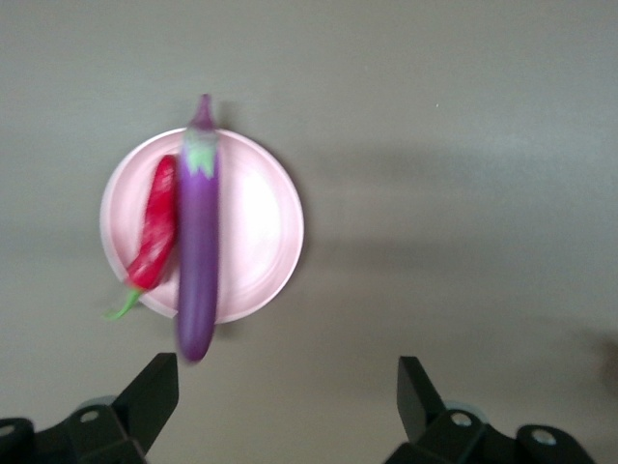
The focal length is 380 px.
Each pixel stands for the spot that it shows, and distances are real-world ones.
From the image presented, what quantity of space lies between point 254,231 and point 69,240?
0.200 meters

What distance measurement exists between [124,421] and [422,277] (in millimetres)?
354

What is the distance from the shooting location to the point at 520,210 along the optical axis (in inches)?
15.84

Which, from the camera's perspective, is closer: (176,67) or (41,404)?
(176,67)

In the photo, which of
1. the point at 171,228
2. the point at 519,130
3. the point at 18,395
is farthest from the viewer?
the point at 18,395

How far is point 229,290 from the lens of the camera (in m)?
0.405

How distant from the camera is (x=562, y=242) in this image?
0.411m

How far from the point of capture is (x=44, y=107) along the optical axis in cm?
36.7

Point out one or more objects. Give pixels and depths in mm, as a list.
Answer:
- plate (262, 222): 391 mm

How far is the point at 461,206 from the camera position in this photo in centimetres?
40.0

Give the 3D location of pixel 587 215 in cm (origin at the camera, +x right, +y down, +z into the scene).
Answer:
(30.1, -2.3, 40.5)

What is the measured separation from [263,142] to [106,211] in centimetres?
16.9

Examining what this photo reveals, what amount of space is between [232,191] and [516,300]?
0.339 m

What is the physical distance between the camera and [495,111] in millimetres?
379

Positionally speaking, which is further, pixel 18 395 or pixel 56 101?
pixel 18 395

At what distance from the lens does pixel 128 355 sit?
42.7 cm

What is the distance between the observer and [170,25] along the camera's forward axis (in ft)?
1.165

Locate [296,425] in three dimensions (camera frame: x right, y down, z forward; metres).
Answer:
(-0.018, 0.230, 0.452)
